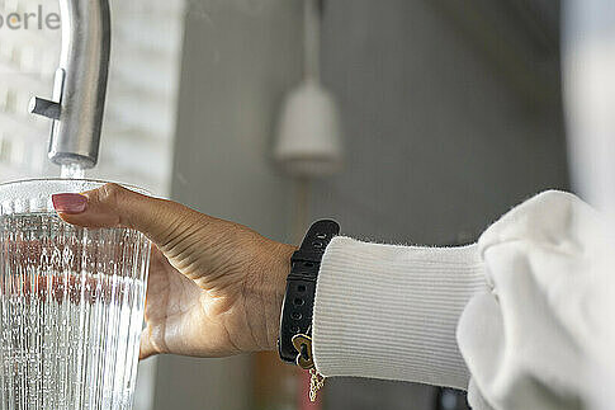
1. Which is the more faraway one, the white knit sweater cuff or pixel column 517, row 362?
white knit sweater cuff
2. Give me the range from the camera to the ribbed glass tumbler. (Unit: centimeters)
65.5
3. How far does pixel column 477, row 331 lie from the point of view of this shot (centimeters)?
63.0
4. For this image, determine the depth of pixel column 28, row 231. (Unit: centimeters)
65.9
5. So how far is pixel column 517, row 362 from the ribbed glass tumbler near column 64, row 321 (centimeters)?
20.9
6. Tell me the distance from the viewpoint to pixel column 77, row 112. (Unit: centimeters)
67.6
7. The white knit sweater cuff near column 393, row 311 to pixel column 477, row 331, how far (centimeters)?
8.6
